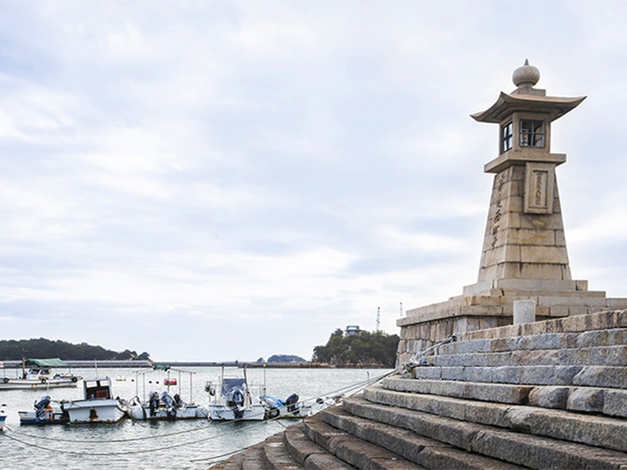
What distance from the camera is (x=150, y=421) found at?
127ft

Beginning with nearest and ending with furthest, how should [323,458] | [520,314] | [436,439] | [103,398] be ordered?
[436,439]
[323,458]
[520,314]
[103,398]

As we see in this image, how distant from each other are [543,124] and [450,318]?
4.94 meters

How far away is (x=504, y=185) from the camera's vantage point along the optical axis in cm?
1583

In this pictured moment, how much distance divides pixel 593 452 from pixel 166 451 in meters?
26.3

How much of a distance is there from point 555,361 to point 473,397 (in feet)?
3.44

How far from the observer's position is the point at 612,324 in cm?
610

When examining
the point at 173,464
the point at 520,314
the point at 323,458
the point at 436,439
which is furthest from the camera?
the point at 173,464

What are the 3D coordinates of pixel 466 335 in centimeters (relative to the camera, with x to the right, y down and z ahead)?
(248, 164, 1163)

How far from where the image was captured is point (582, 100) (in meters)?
15.7

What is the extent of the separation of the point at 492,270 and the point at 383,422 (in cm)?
784

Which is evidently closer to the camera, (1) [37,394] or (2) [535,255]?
(2) [535,255]

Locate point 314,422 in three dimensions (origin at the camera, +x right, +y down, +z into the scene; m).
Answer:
(0.01, 2.81, 10.69)

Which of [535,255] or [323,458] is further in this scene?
[535,255]

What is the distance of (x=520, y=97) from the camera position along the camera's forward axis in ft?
50.9

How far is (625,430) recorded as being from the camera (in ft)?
14.7

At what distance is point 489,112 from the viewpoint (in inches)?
640

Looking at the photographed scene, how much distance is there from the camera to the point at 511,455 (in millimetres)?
5162

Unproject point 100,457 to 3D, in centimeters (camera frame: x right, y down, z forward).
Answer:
(-818, 855, 2740)

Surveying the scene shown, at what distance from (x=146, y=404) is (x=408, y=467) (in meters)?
36.5

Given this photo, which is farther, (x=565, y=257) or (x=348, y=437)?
(x=565, y=257)

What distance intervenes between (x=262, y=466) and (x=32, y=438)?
27914 millimetres

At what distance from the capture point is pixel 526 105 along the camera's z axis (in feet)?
51.5
